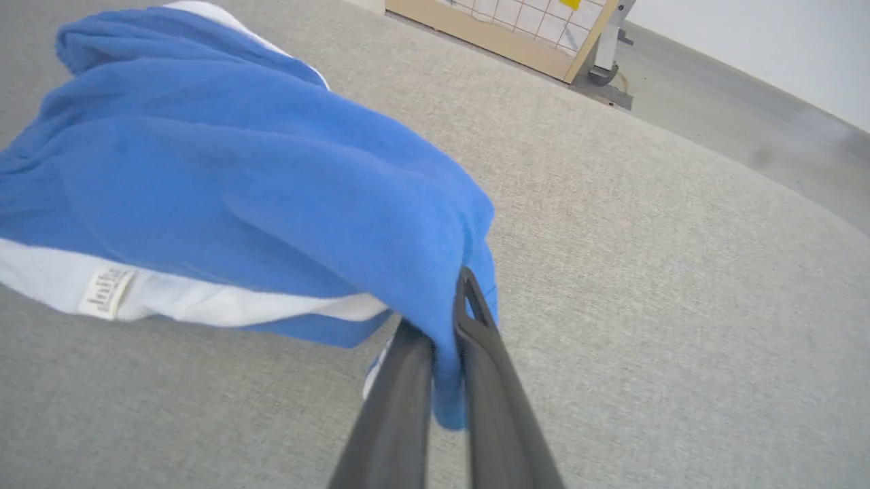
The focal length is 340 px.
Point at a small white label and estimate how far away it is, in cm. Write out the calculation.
Location: (110, 280)
Edge pixels: (95, 316), (116, 267)
Apparent size = sqrt((116 - 95)^2 + (316 - 267)^2) = 53 px
Actual size ≈ 2.4 cm
Depth = focal length * actual size / apparent size = 340 * 2.4 / 53 = 15.4 cm
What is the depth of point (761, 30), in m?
0.657
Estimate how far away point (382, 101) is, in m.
0.241
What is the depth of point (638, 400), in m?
0.189
